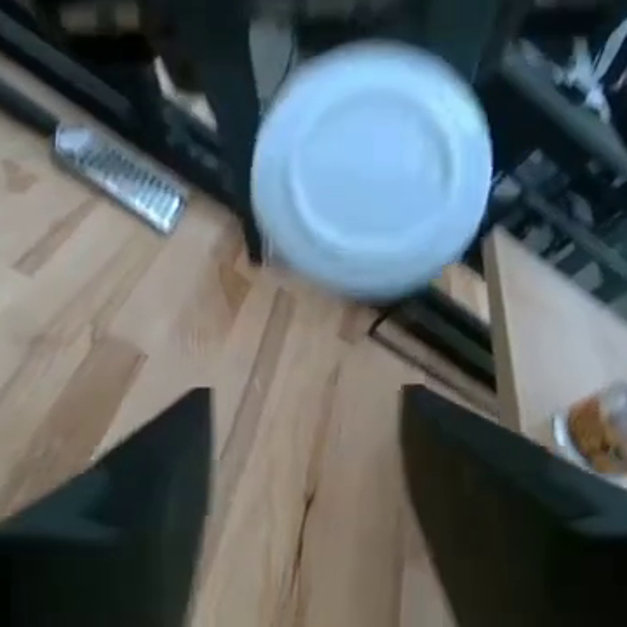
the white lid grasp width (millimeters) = 45
